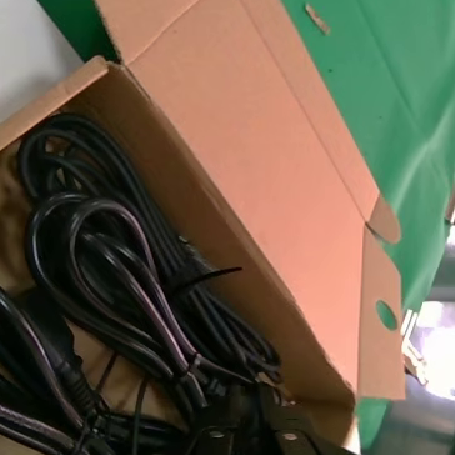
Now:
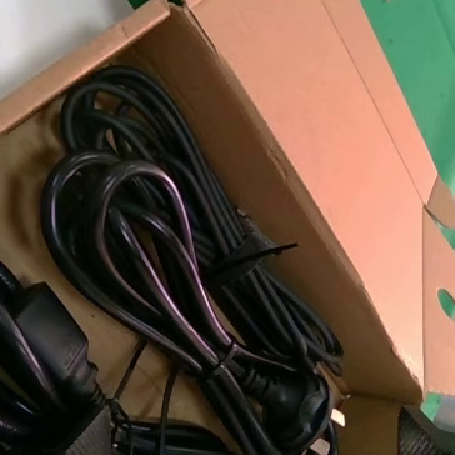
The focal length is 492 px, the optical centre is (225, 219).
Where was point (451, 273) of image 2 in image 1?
[390, 285]
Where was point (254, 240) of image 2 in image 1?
[194, 264]
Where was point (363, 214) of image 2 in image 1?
[298, 236]
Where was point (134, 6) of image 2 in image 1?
[81, 58]
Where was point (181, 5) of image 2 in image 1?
[119, 63]
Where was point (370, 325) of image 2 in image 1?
[304, 337]
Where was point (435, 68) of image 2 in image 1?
[375, 93]
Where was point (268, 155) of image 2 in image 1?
[202, 189]
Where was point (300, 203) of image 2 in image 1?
[233, 230]
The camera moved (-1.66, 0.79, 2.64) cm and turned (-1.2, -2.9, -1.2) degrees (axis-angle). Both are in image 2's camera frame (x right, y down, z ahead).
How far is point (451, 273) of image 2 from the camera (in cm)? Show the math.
In image 1: (390, 285)
Lens distortion: small
Corrected for the turn = (390, 285) rotated by (1.2, 2.9, 1.2) degrees = (416, 279)
Disparity in x = 416 - 451 = -35 px
Pixels from centre = 416 - 225 = 191 px
Depth = (focal length * move right - pixels from centre * move ahead) / disparity = (492 * (-1.66) - 191 * 2.64) / (-35) = (-816.72 - 504.24) / (-35) = -1320.96 / (-35) = 37.7 cm
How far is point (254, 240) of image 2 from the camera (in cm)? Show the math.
In image 1: (194, 264)
Lens distortion: small
Corrected for the turn = (194, 264) rotated by (1.2, 2.9, 1.2) degrees = (218, 253)
Disparity in x = 218 - 254 = -36 px
Pixels from centre = 218 - 225 = -7 px
Depth = (focal length * move right - pixels from centre * move ahead) / disparity = (492 * (-1.66) - (-7) * 2.64) / (-36) = (-816.72 - (-18.48)) / (-36) = -798.24 / (-36) = 22.2 cm
